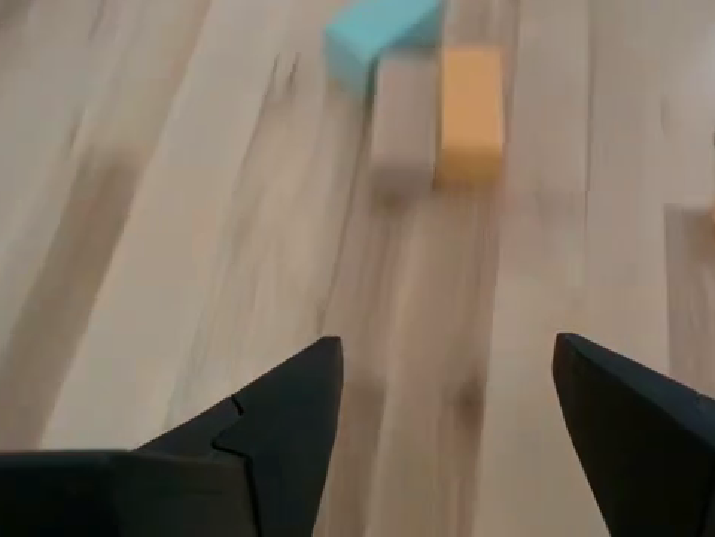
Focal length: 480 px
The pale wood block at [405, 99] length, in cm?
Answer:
~7.0 cm
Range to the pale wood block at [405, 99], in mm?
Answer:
~232 mm
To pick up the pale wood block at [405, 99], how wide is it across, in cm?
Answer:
~3.0 cm
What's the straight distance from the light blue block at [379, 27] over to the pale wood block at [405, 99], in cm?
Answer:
~4.0 cm
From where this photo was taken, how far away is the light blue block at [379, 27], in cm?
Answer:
~23.7 cm
